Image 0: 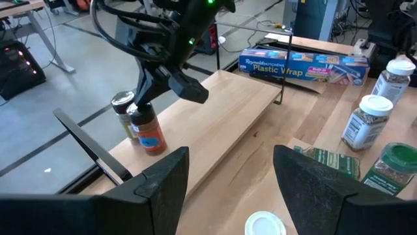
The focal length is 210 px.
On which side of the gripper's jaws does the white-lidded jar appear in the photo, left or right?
right
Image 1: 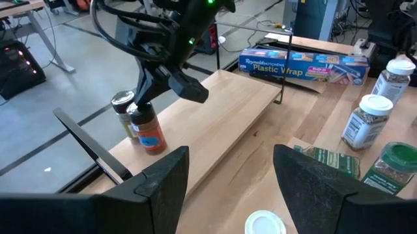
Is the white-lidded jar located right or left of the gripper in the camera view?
right
